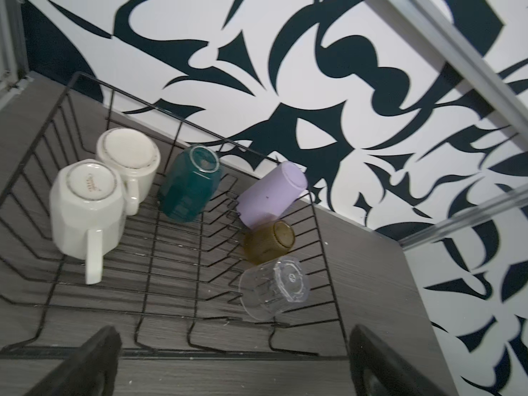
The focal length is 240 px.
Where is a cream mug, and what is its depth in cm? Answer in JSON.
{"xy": [127, 159], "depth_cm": 31.4}
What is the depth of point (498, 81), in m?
0.430
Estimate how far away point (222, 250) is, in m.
0.454
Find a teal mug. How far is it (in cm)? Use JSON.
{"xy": [189, 184], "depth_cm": 34.4}
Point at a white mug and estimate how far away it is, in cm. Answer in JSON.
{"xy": [86, 210], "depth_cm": 23.4}
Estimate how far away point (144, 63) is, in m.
0.451
